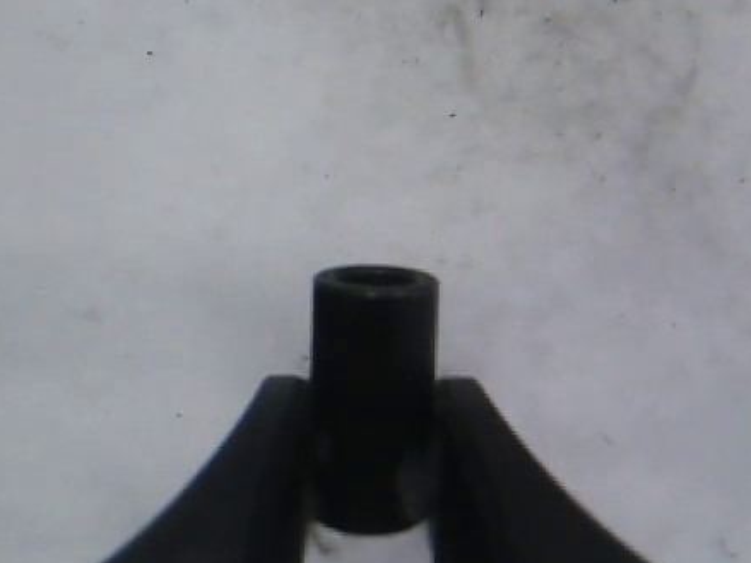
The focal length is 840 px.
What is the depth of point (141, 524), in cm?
29.2
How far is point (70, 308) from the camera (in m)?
0.288
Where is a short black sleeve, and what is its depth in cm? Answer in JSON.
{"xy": [375, 348], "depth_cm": 11.1}
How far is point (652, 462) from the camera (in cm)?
32.0
